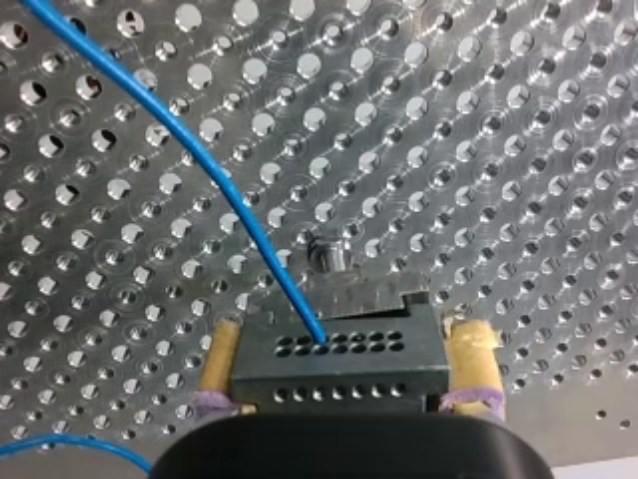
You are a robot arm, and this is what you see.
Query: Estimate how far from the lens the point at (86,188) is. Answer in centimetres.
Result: 24 centimetres
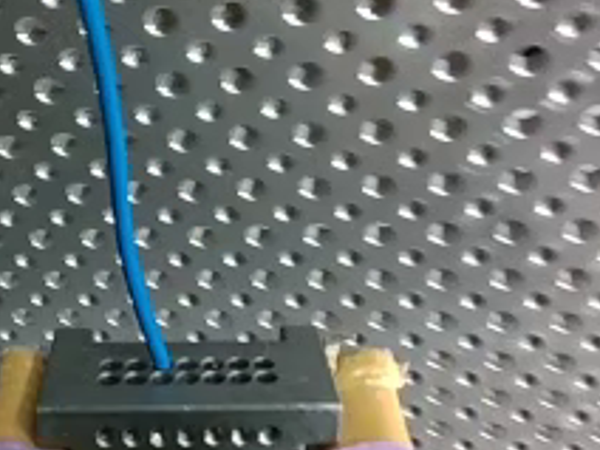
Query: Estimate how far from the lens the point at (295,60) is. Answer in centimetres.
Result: 25 centimetres
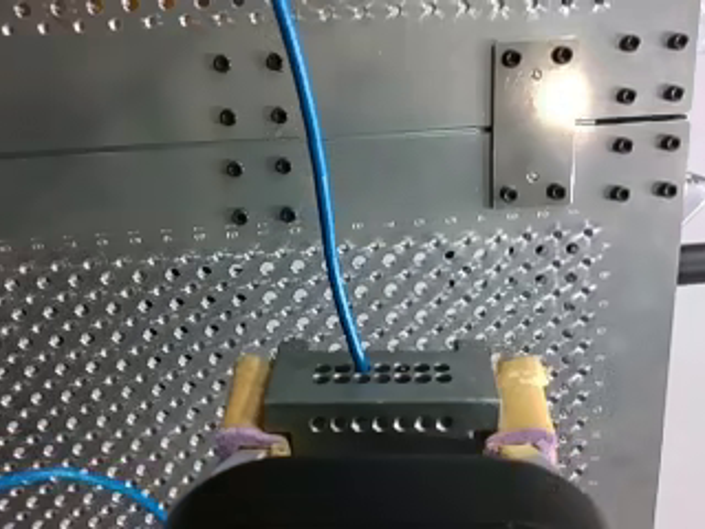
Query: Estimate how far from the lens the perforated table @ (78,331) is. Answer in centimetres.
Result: 44 centimetres
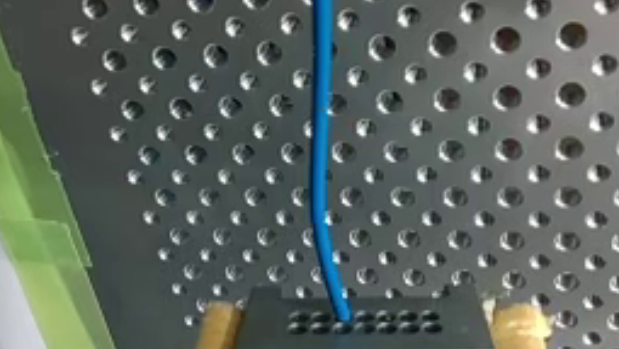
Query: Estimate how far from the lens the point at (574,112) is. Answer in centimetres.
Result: 24 centimetres
